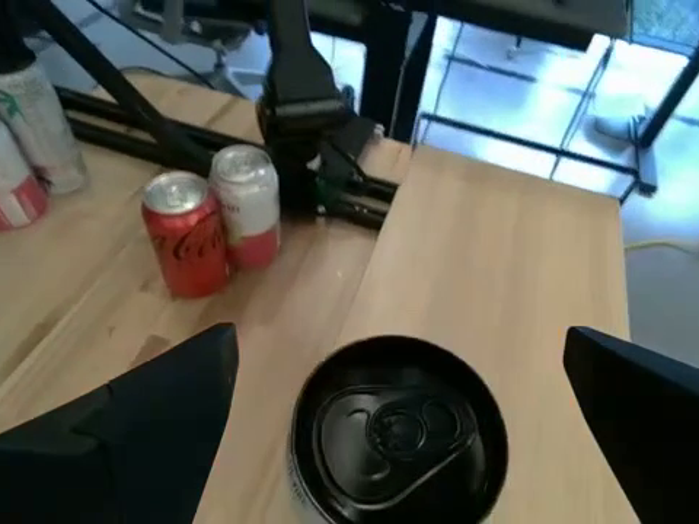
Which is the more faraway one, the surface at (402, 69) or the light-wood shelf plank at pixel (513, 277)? The surface at (402, 69) is farther.
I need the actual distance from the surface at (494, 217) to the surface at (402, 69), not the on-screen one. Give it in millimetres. roughly 615mm
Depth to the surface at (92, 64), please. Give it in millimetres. About 546mm.
